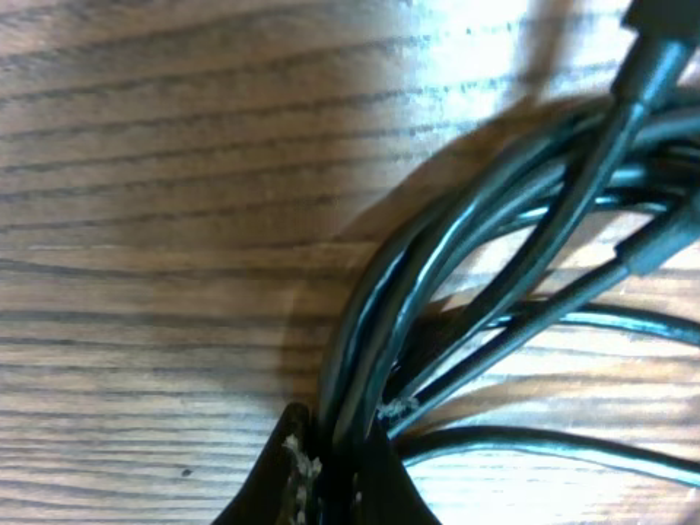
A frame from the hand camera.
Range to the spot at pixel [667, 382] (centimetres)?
around 10.3 centimeters

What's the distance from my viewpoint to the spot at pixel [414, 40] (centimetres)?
around 7.6 centimeters

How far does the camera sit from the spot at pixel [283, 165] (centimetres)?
around 8.2 centimeters

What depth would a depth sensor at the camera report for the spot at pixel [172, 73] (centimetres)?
around 7.6 centimeters

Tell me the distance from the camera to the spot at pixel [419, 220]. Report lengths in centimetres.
around 8.1 centimeters

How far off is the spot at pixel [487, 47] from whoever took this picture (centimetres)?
around 7.7 centimeters

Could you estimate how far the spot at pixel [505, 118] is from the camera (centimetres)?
around 8.1 centimeters

